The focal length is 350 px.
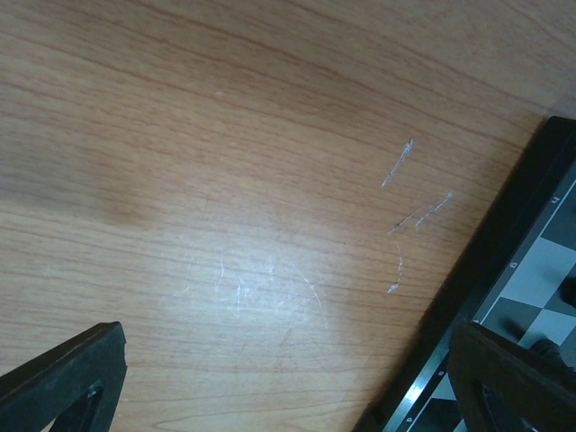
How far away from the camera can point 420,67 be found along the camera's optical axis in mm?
126

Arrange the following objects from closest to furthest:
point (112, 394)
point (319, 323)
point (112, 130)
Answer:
point (112, 394)
point (112, 130)
point (319, 323)

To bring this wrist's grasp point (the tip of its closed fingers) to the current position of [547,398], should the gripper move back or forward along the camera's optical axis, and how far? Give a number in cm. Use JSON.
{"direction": "back", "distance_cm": 3.4}

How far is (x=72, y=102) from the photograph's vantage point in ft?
0.341

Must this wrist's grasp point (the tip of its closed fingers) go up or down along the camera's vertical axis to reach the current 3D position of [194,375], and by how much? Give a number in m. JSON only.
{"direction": "down", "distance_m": 0.036}

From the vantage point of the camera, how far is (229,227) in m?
0.132

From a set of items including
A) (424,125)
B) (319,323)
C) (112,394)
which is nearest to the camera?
(112,394)

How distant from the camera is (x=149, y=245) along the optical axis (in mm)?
127

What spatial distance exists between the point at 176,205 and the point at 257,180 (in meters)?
0.030

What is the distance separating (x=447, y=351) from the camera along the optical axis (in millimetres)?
167

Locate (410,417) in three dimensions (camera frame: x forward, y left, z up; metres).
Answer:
(0.180, -0.065, -0.103)

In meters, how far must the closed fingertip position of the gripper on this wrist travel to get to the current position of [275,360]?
0.076

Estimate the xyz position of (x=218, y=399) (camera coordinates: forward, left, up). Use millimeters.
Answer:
(165, 31, -85)

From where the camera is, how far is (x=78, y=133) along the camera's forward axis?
0.353 feet

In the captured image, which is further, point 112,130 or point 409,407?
point 409,407

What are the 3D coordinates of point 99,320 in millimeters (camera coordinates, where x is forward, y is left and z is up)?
(134, 71, -39)

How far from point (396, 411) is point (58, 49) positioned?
0.675 feet

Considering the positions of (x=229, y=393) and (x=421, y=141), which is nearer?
(x=421, y=141)

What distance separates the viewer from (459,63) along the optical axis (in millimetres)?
129

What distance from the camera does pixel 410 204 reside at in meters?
0.148

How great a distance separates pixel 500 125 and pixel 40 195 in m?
0.173

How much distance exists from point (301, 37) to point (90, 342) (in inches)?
4.12

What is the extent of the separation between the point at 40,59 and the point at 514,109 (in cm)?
16.8

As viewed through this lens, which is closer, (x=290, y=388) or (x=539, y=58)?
(x=539, y=58)

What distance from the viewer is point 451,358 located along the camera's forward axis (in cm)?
9.5

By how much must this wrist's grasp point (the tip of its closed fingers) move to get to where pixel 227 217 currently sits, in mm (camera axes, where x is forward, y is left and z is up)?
(35, 22, 35)

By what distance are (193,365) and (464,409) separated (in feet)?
0.358
